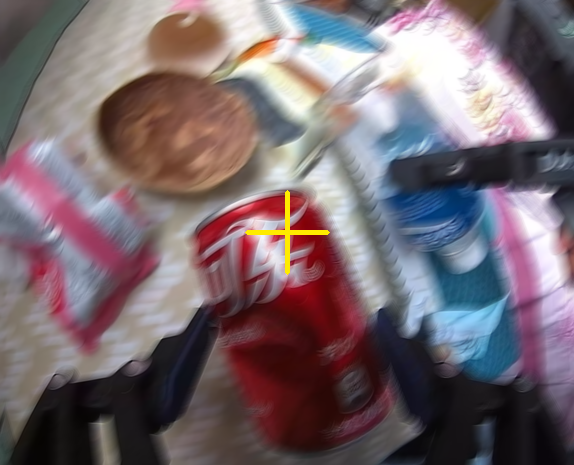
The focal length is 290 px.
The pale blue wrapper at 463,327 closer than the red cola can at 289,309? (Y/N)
N

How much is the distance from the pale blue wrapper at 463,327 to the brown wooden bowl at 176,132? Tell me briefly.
280 mm or so.

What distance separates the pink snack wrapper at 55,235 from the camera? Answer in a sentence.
The camera is 99 mm from the pink snack wrapper at 55,235.

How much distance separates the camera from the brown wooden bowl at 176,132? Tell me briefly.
Depth: 194 mm.

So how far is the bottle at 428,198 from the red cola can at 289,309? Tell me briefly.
Best guess: 112 mm.

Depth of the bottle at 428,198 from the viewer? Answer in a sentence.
The bottle at 428,198 sits about 149 mm away.

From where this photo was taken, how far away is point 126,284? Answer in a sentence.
The camera is 135 mm from point 126,284.

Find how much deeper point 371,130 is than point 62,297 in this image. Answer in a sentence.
It's 44 mm farther away.

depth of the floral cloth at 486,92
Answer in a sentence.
I'd say 511 mm.

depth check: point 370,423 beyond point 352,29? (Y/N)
N

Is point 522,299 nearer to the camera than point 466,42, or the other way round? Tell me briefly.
Point 522,299, I think.

